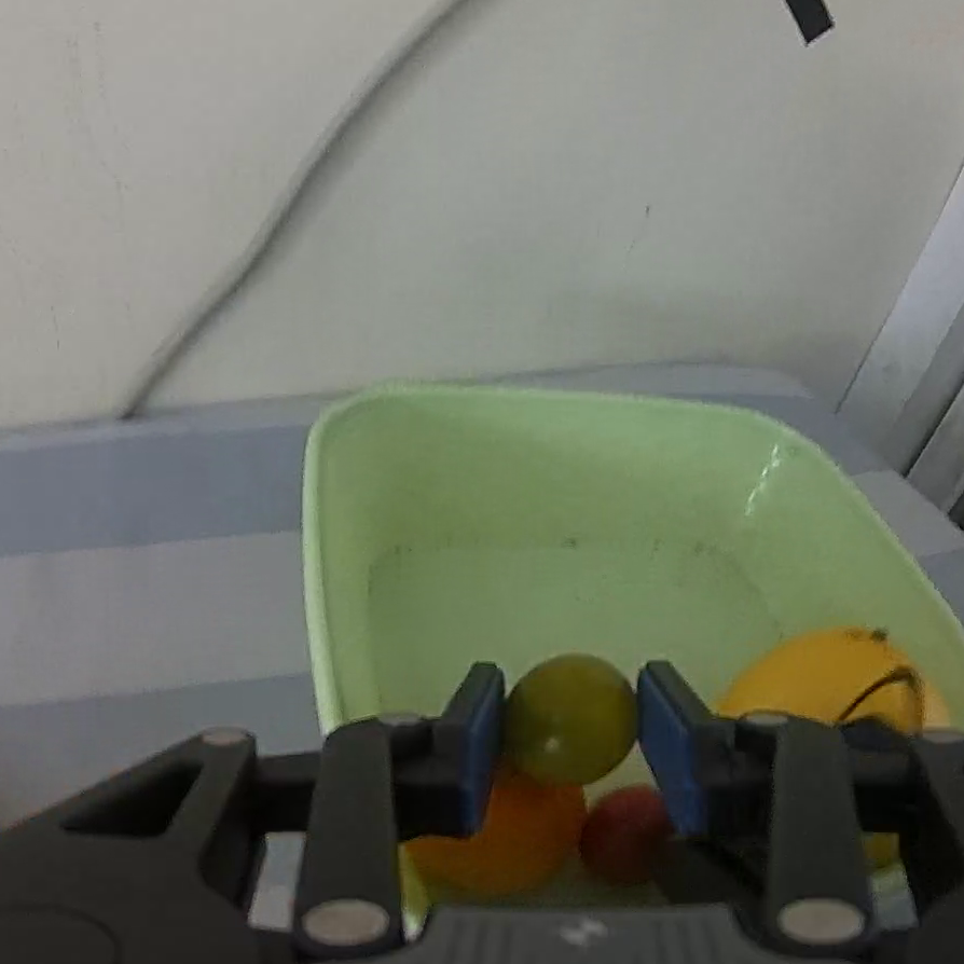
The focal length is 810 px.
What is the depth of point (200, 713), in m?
0.186
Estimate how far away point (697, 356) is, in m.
0.410
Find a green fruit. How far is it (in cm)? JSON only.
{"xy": [572, 716], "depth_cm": 13.6}
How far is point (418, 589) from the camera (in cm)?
23.9
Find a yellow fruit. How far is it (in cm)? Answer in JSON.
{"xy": [834, 680], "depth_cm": 17.2}
